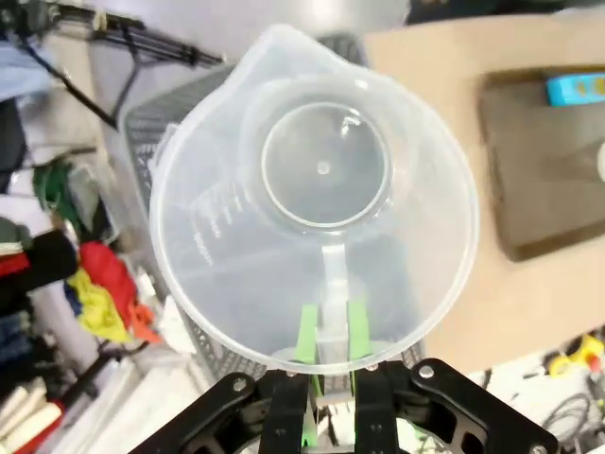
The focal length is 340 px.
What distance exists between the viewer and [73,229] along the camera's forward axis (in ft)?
4.60

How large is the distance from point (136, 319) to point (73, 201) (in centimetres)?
63.9

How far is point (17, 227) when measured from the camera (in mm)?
846

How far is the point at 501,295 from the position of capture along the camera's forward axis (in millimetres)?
507

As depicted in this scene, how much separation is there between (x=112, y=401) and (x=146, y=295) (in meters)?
0.64

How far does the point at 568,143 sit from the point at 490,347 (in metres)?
0.38

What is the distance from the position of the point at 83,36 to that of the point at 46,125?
1114 mm

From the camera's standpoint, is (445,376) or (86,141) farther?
(86,141)

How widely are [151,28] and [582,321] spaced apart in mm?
1858

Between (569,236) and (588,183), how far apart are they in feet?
0.32

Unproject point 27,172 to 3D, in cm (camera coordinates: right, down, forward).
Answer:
(-148.8, -32.1, 139.5)

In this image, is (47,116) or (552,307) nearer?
(552,307)

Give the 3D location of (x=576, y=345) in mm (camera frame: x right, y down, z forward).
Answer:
(684, 285, 638)

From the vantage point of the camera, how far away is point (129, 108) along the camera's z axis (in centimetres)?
36.5

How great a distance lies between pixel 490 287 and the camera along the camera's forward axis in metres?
0.51

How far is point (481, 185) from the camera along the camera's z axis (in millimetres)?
463

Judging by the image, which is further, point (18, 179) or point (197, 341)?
point (18, 179)

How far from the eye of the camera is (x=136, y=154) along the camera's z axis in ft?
1.29

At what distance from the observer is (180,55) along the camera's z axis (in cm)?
102.2

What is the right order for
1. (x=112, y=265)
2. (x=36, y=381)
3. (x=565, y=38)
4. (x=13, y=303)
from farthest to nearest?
(x=112, y=265)
(x=36, y=381)
(x=13, y=303)
(x=565, y=38)

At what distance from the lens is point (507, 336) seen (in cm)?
52.7

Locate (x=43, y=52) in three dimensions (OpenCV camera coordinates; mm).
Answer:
(-1348, -929, 1219)

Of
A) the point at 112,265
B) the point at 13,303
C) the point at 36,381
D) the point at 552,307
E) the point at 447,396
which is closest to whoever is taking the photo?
the point at 447,396
